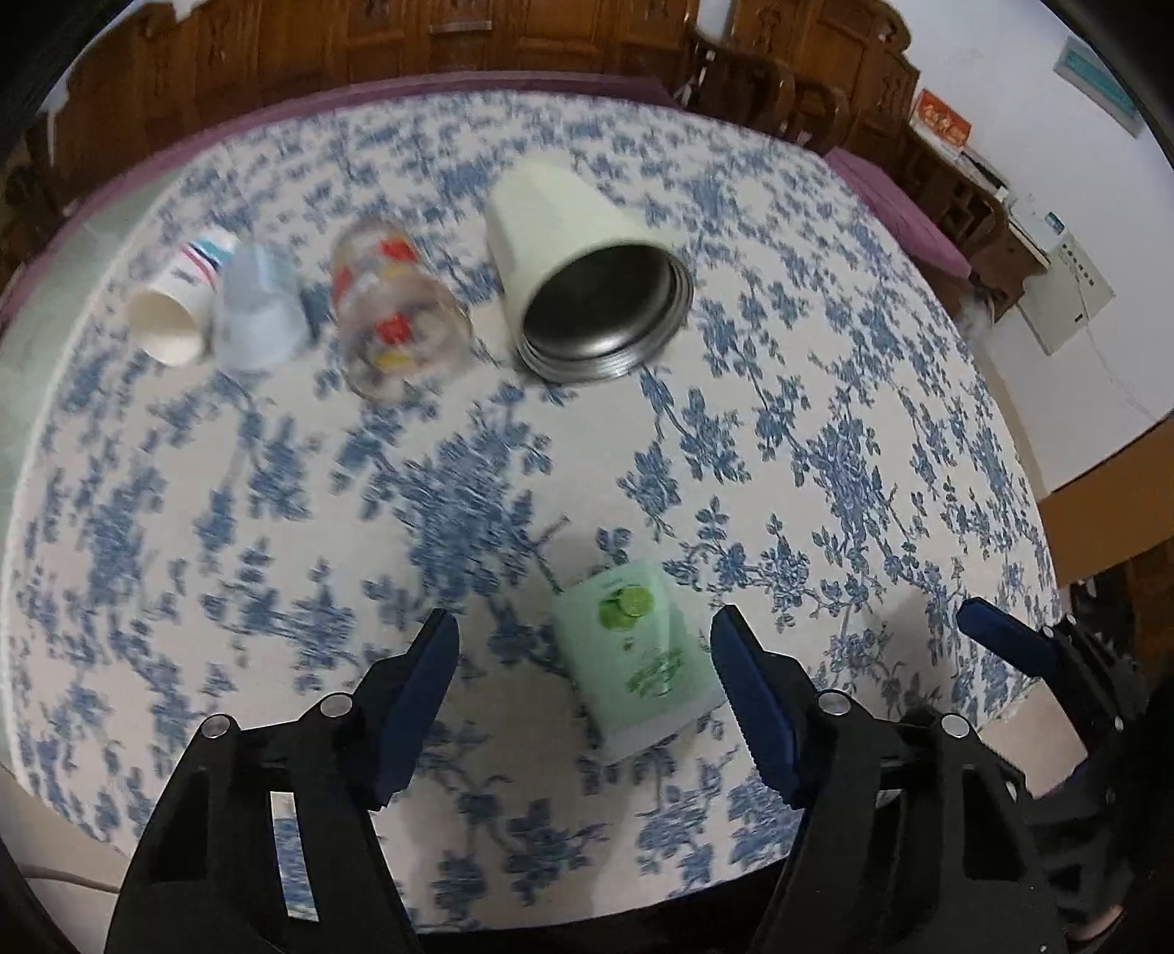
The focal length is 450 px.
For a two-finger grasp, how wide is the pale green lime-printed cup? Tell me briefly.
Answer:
Looks like 4.6 cm.
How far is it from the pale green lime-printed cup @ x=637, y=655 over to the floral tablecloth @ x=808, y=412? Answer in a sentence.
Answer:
The distance is about 20.8 cm.
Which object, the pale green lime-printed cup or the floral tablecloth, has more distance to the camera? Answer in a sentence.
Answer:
I think the floral tablecloth.
